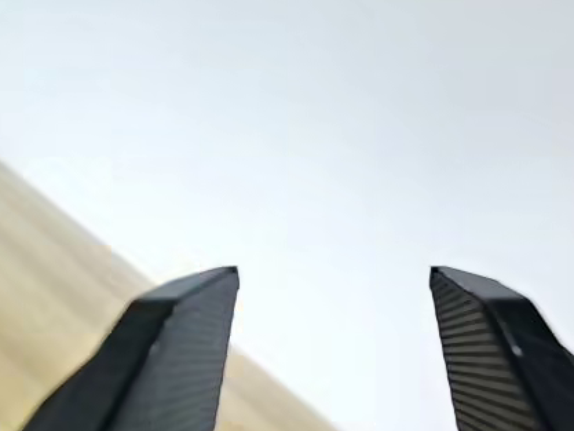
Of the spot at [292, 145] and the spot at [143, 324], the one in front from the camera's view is the spot at [143, 324].
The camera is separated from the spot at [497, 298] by 2.8 inches.
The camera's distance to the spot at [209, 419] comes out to 3.4 inches.
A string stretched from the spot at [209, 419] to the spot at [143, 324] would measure 1.3 inches.
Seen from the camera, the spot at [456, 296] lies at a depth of 3.2 inches.
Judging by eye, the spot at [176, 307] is 2.7 inches from the camera.
